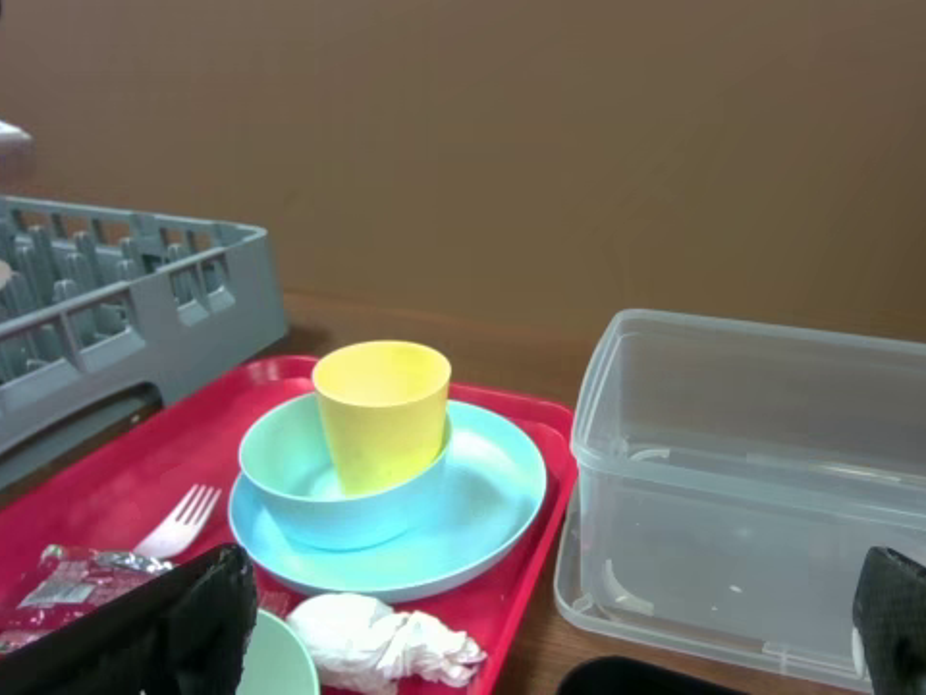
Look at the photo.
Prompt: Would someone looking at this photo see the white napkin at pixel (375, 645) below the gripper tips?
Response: Yes

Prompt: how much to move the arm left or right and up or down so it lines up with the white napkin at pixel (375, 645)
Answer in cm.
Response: Left 7.7cm, down 15.5cm

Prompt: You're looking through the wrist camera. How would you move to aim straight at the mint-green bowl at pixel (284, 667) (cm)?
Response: Left 10.4cm, down 13.9cm

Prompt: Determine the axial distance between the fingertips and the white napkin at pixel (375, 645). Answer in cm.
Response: ~11.5cm

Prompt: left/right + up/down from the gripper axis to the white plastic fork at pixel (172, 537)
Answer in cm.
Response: Left 21.3cm, down 16.8cm

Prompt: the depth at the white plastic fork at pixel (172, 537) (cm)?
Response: ~34.3cm

